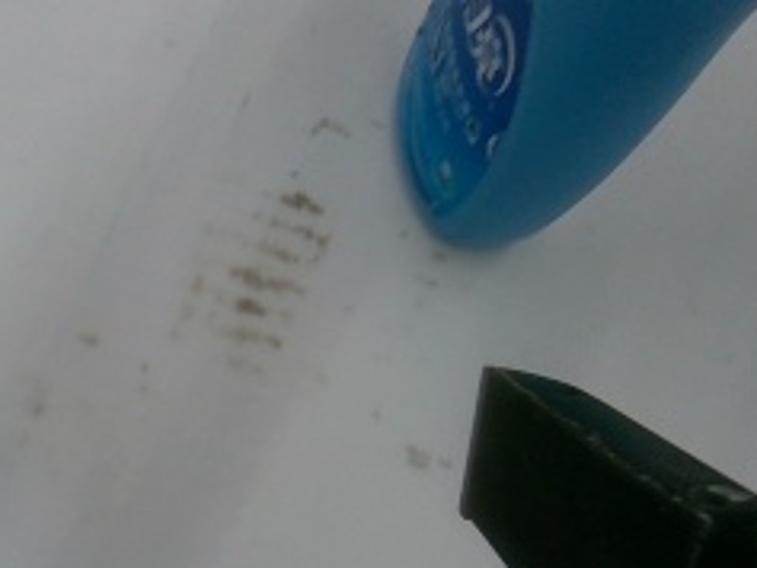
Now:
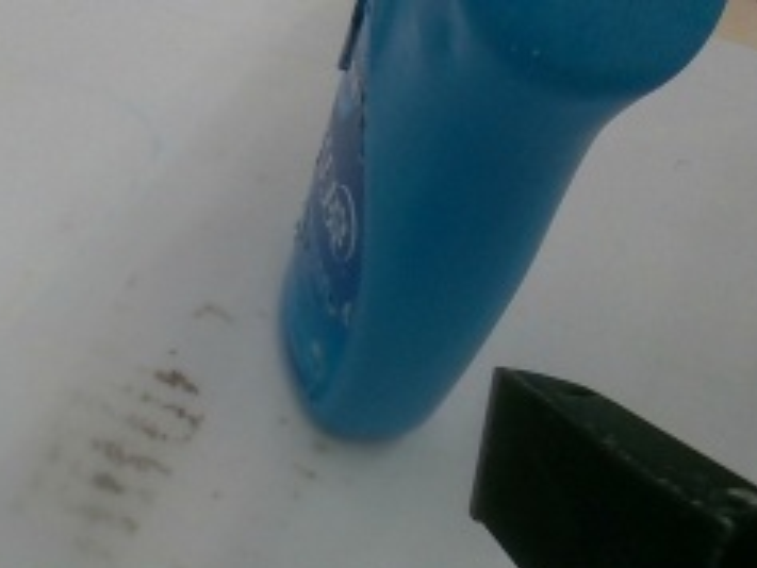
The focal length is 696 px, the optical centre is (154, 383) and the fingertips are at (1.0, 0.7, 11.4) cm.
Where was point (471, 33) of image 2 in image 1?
out of view
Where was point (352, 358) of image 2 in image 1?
[490, 184]
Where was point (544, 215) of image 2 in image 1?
[698, 63]
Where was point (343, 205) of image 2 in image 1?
[498, 38]
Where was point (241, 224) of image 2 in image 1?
[350, 24]
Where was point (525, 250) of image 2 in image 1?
[670, 97]
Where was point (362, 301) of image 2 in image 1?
[510, 136]
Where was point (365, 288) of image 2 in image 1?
[515, 125]
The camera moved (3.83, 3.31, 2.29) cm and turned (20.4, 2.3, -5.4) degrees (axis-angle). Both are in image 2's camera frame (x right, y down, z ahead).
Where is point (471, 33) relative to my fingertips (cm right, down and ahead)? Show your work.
Match in image 1: out of view, so can't triangulate
Estimated depth ≈ 11.9 cm
Right of the camera = (x - centre x) * depth / focal length = (471 - 154) * 11.9 / 696 = 5.4 cm
Down from the camera = (y - centre y) * depth / focal length = (33 - 383) * 11.9 / 696 = -6.0 cm
Offset = (right, down, depth) - fingertips = (5.4, -6.0, 11.9) - (1.0, 0.7, 11.4) = (4.4, -6.7, 0.5) cm
Is that point where the fingertips would close? no
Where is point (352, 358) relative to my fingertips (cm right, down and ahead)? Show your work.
Match in image 1: (490, 184)
Lens distortion: small
Corrected for the turn = (490, 184) rotated by (-20.4, -2.3, 5.4) degrees = (452, 468)
Parallax in y = 468 - 358 = 110 px
Pixels from centre = 468 - 383 = 85 px
Depth = (focal length * move down - pixels from centre * move ahead) / parallax = (696 * 3.31 - 85 * 2.29) / 110 = (2303.76 - 194.65) / 110 = 2109.11 / 110 = 19.2 cm
Right of the camera = (x - centre x) * depth / focal length = (352 - 154) * 19.2 / 696 = 5.5 cm
Down from the camera = (y - centre y) * depth / focal length = (358 - 383) * 19.2 / 696 = -0.7 cm
Offset = (right, down, depth) - fingertips = (5.5, -0.7, 19.2) - (1.0, 0.7, 11.4) = (4.5, -1.4, 7.8) cm
Is that point where the fingertips would close? no
